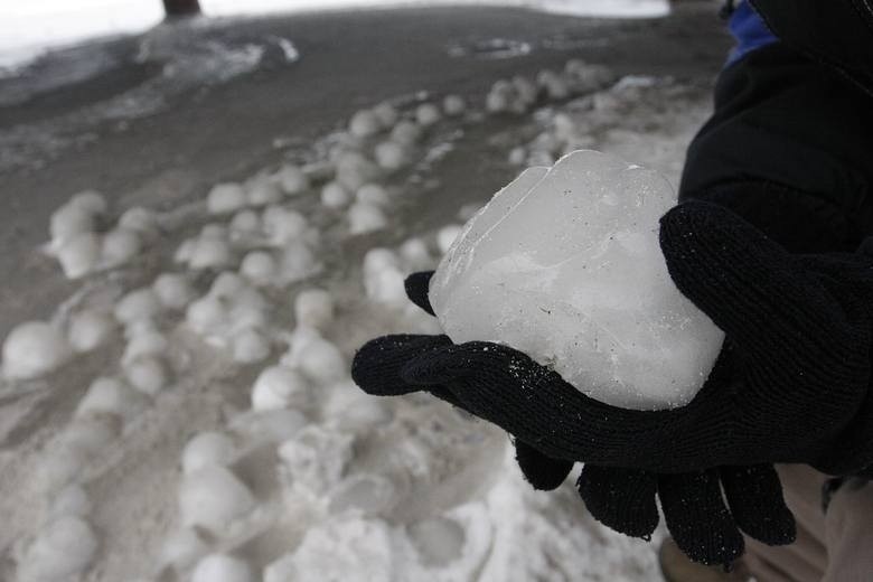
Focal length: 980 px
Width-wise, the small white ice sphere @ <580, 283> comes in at 0.09 m.
